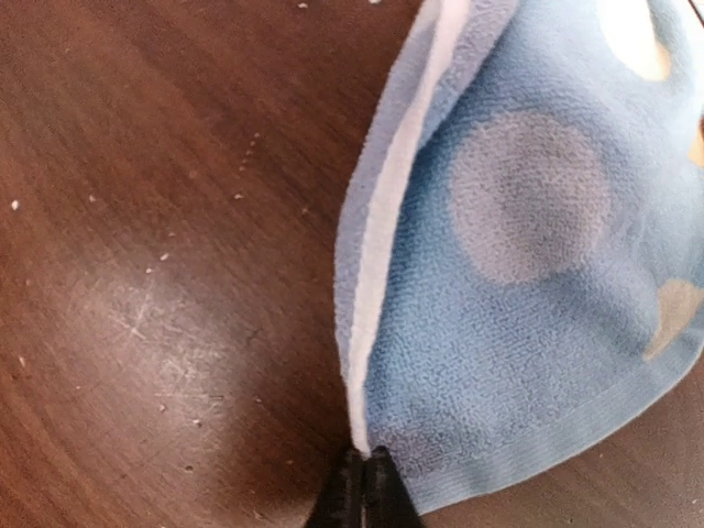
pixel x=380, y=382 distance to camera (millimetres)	87
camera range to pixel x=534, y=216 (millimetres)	87
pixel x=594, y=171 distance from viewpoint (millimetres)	85
